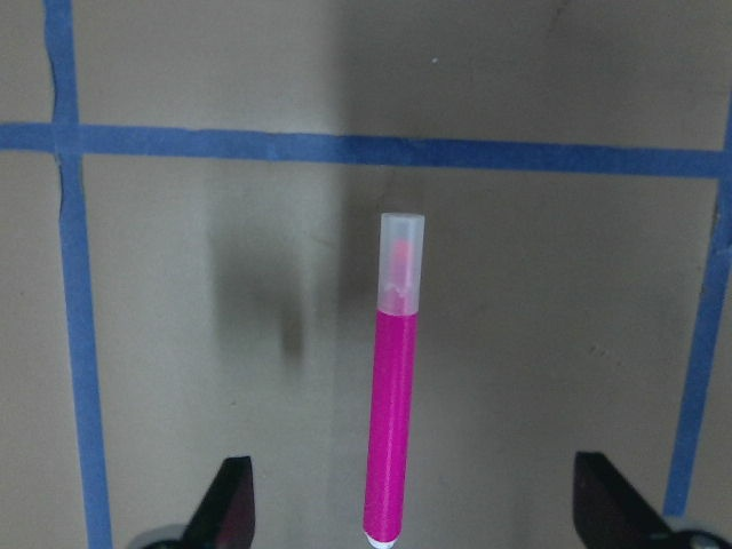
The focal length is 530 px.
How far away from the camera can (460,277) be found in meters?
0.202

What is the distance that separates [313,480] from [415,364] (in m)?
0.065

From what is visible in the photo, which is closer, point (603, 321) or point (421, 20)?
point (421, 20)

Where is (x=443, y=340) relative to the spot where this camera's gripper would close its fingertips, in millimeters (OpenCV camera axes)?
(17, -33, 47)

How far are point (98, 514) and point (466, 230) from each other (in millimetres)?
190

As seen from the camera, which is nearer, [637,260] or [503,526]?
[637,260]

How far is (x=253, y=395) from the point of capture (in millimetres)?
210

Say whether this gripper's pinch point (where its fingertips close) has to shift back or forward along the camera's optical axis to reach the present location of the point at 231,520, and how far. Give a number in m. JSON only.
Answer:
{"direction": "back", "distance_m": 0.037}

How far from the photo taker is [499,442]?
0.713 feet

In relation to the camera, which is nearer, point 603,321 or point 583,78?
point 583,78

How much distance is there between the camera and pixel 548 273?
20.2 cm

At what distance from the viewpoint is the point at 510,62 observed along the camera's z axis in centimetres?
18.5

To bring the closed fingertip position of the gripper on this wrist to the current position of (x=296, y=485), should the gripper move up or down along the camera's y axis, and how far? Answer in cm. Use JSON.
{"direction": "down", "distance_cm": 2.9}

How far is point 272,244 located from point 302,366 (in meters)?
0.050

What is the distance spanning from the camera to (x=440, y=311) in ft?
0.671

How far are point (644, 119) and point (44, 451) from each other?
0.263m

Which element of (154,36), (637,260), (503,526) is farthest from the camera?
(503,526)

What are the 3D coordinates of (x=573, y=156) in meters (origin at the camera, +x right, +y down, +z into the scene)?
(0.074, -0.044, 0.192)

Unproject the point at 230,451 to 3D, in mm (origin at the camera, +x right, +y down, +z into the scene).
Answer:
(-56, 71, 215)

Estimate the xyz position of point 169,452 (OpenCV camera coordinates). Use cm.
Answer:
(-8.1, 7.1, 21.5)

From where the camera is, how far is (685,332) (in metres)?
0.209

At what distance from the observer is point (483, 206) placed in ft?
0.642

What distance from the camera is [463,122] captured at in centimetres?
18.9

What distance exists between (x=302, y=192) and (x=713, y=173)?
0.152 metres

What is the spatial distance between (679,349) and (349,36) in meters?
0.174

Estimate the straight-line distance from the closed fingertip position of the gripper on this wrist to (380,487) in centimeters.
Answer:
5.8

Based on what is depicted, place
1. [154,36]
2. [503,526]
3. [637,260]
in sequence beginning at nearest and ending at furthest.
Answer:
[154,36] → [637,260] → [503,526]
